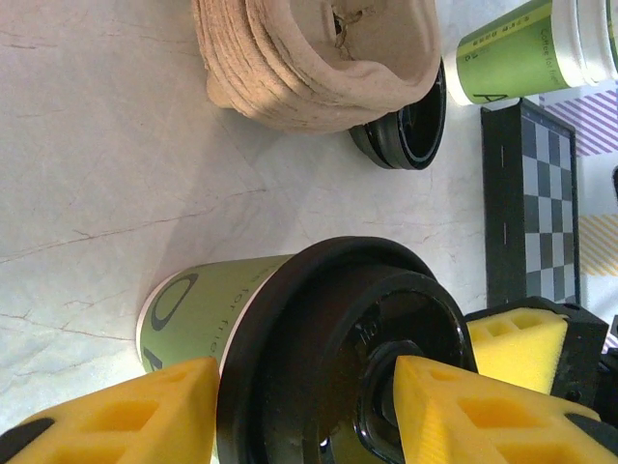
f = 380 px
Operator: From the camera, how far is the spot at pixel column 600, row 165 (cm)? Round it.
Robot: Approximately 54cm
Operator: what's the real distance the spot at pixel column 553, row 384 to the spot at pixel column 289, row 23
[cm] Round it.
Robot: Approximately 17cm
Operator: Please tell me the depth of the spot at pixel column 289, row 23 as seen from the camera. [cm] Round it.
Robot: Approximately 12cm
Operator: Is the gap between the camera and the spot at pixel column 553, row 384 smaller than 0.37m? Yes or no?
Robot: Yes
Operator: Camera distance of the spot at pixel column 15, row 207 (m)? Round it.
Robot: Approximately 0.15m
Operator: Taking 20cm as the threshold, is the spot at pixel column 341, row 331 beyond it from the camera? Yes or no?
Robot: No
